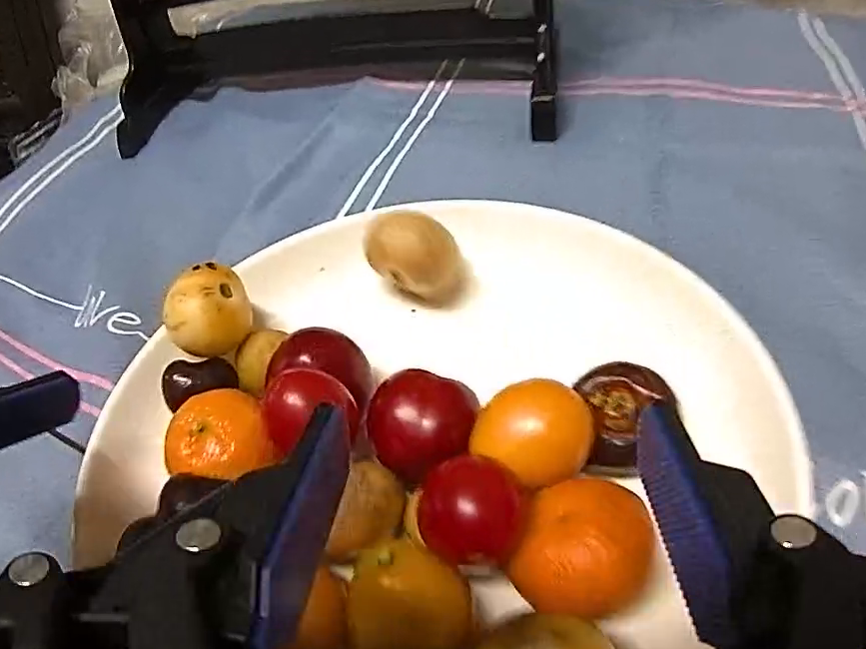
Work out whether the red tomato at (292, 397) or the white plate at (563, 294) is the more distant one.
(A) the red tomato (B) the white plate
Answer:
B
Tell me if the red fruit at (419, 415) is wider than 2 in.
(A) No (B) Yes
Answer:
A
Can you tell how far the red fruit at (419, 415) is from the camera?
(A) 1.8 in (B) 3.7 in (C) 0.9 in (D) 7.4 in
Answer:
D
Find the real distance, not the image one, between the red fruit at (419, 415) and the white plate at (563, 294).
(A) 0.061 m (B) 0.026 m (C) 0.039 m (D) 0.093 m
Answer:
D
